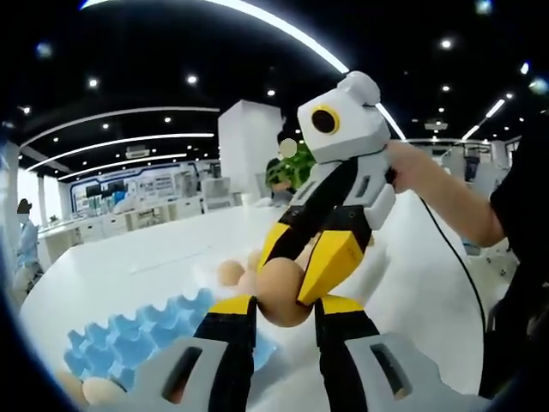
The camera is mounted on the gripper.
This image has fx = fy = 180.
Depth of the surface at (176, 263) from the viewer, in meters? Roughly is fine. Digits only.
Answer: 0.4
Depth of the egg @ (281, 292) from the viewer, in meters? Roughly is fine. Digits only.
Answer: 0.1
Depth of the surface at (293, 106) from the viewer, in meters? Roughly is fine. Digits only.
Answer: 4.0
Depth of the surface at (155, 342) from the viewer, in meters? Roughly is fine. Digits only.
Answer: 0.1
Depth of the surface at (239, 143) from the viewer, in meters? Roughly is fine. Digits only.
Answer: 3.4
Depth of the surface at (204, 98) from the viewer, in meters? Roughly is fine. Digits only.
Answer: 3.0
Between the surface at (293, 106) and the egg @ (281, 292), what's the distance, in meters? Roughly is fine. Digits only.
Answer: 4.7
The surface at (187, 117) or the surface at (312, 221), farther from camera?
Answer: surface at (187, 117)
